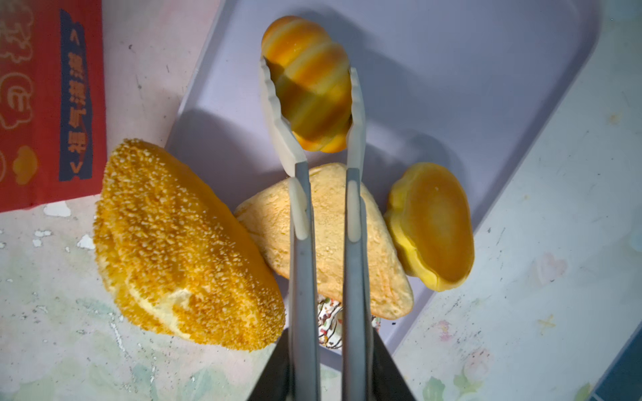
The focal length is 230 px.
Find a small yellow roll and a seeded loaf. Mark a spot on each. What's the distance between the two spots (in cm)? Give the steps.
Small yellow roll: pixel (430, 226), depth ≈ 16.8 cm
Seeded loaf: pixel (181, 243), depth ≈ 13.7 cm
Gap in the image plane ≈ 16.6 cm
Depth gap = 16.8 − 13.7 = 3.1 cm
Straight-line distance = √(gap in the image plane² + depth gap²) = √(16.6² + 3.1²) = 16.9 cm
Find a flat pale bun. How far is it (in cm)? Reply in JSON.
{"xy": [333, 243], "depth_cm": 16.6}
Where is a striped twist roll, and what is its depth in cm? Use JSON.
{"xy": [309, 111], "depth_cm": 13.8}
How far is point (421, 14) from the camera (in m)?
0.182
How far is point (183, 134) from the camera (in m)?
0.185
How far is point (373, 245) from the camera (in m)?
0.161
